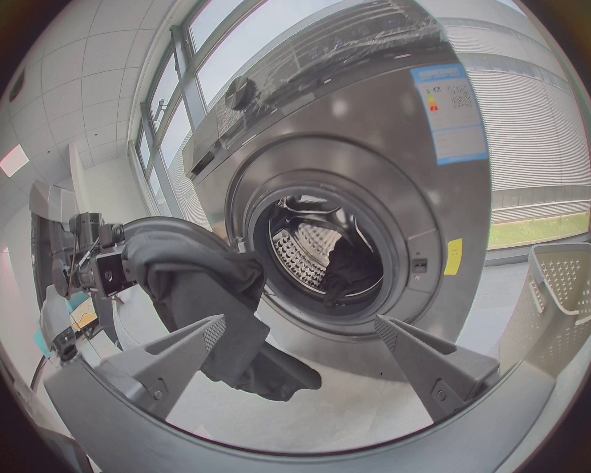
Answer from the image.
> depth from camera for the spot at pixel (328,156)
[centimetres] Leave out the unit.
19.9
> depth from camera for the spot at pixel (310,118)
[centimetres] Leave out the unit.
17.6
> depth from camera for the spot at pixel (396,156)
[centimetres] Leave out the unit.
15.2
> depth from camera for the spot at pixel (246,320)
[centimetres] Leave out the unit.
18.3
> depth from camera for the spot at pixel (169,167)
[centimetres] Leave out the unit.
187.3
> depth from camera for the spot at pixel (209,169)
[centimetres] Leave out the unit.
32.3
